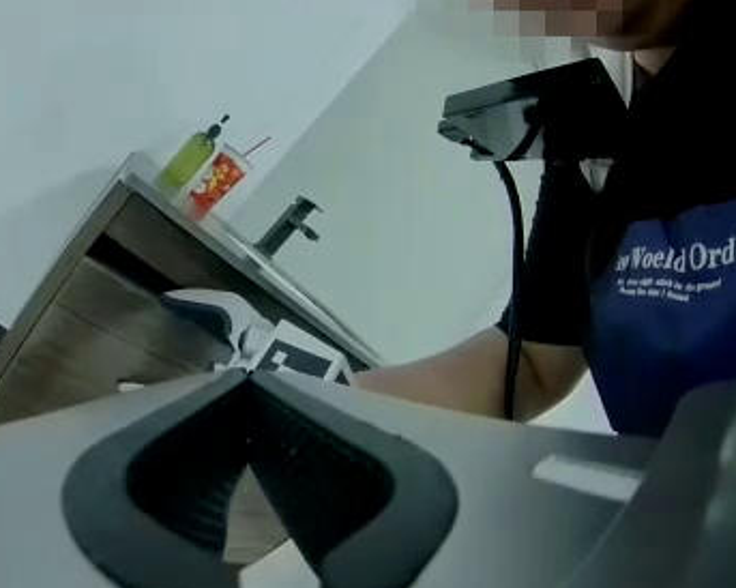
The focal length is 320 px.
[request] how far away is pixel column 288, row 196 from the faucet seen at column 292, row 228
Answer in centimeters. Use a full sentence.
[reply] Pixel column 288, row 196 lies at a distance from the faucet seen at column 292, row 228 of about 32.4 cm.
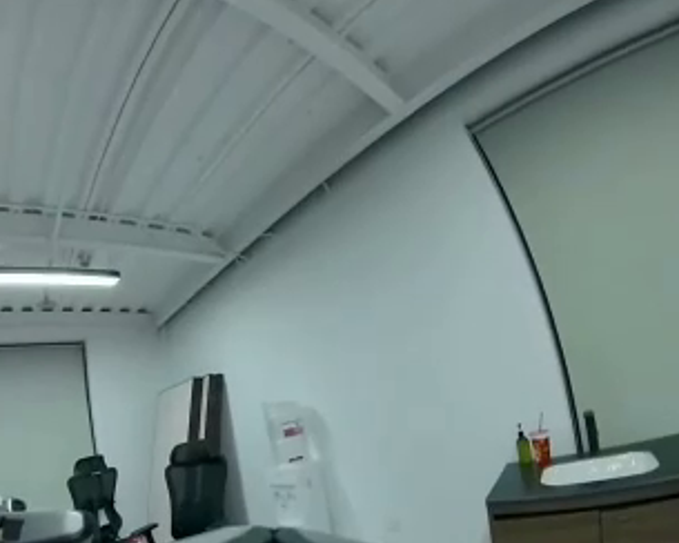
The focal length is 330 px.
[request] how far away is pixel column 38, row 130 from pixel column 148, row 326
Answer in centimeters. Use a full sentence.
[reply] Pixel column 38, row 130 lies at a distance from pixel column 148, row 326 of about 309.5 cm.
